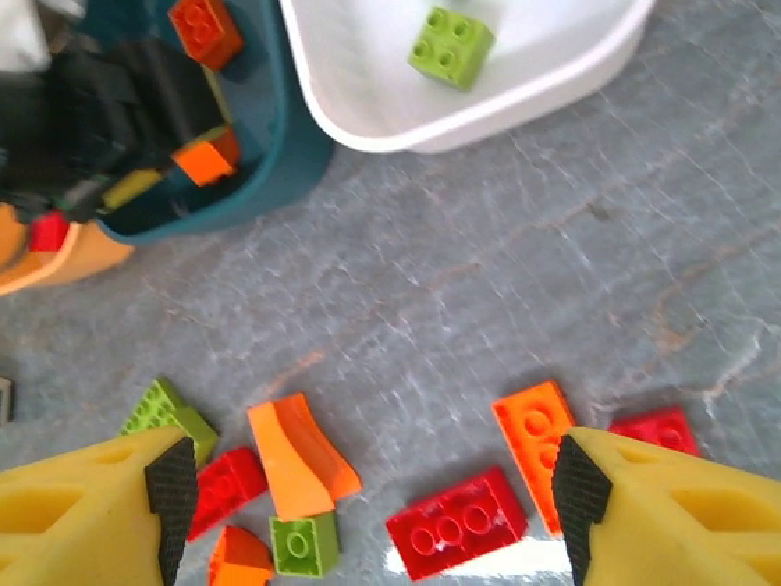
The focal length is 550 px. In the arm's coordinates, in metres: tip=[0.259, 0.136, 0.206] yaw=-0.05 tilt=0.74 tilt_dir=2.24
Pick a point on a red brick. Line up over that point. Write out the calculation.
Red brick: at (457, 519)
Spot straight below the gripper: (582, 348)
Offset right in the image ≈ -0.056 m
Offset up in the image ≈ -0.083 m
Image right, in the arm's axes = (cos(yaw), sin(yaw)) = (cos(-0.05), sin(-0.05)) = (0.999, -0.050)
Image up, in the arm's axes = (-sin(yaw), cos(yaw)) = (0.050, 0.999)
Move = offset right × image right + offset up × image up = -0.056 × (0.999, -0.050) + (-0.083) × (0.050, 0.999) = (-0.060, -0.080) m
Target = tip + move = (0.259, 0.136) + (-0.060, -0.080) = (0.199, 0.056) m
Distance to move = √((-0.060)² + (-0.080)²) = 0.100 m
Already lined up (within 0.02 m)? 0.100 ≥ 0.02, so no
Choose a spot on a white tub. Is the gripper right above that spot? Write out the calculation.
White tub: at (617, 29)
Spot straight below the gripper: (582, 348)
Offset right in the image ≈ 0.028 m
Offset up in the image ≈ 0.122 m
Image right, in the arm's axes = (cos(yaw), sin(yaw)) = (cos(-0.05), sin(-0.05)) = (0.999, -0.050)
Image up, in the arm's axes = (-sin(yaw), cos(yaw)) = (0.050, 0.999)
Move = offset right × image right + offset up × image up = 0.028 × (0.999, -0.050) + 0.122 × (0.050, 0.999) = (0.034, 0.120) m
Target = tip + move = (0.259, 0.136) + (0.034, 0.120) = (0.293, 0.256) m
Distance to move = √(0.034² + 0.120²) = 0.125 m
Lined up (within 0.02 m)? 0.125 ≥ 0.02, so no
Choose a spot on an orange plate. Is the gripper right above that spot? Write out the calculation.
Orange plate: at (536, 426)
Spot straight below the gripper: (582, 348)
Offset right in the image ≈ -0.019 m
Offset up in the image ≈ -0.036 m
Image right, in the arm's axes = (cos(yaw), sin(yaw)) = (cos(-0.05), sin(-0.05)) = (0.999, -0.050)
Image up, in the arm's axes = (-sin(yaw), cos(yaw)) = (0.050, 0.999)
Move = offset right × image right + offset up × image up = -0.019 × (0.999, -0.050) + (-0.036) × (0.050, 0.999) = (-0.021, -0.035) m
Target = tip + move = (0.259, 0.136) + (-0.021, -0.035) = (0.238, 0.101) m
Distance to move = √((-0.021)² + (-0.035)²) = 0.041 m
Lined up (within 0.02 m)? 0.041 ≥ 0.02, so no
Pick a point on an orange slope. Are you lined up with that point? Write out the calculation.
Orange slope: at (300, 454)
Spot straight below the gripper: (582, 348)
Offset right in the image ≈ -0.142 m
Offset up in the image ≈ -0.061 m
Image right, in the arm's axes = (cos(yaw), sin(yaw)) = (cos(-0.05), sin(-0.05)) = (0.999, -0.050)
Image up, in the arm's axes = (-sin(yaw), cos(yaw)) = (0.050, 0.999)
Move = offset right × image right + offset up × image up = -0.142 × (0.999, -0.050) + (-0.061) × (0.050, 0.999) = (-0.145, -0.054) m
Target = tip + move = (0.259, 0.136) + (-0.145, -0.054) = (0.114, 0.082) m
Distance to move = √((-0.145)² + (-0.054)²) = 0.155 m
Lined up (within 0.02 m)? 0.155 ≥ 0.02, so no
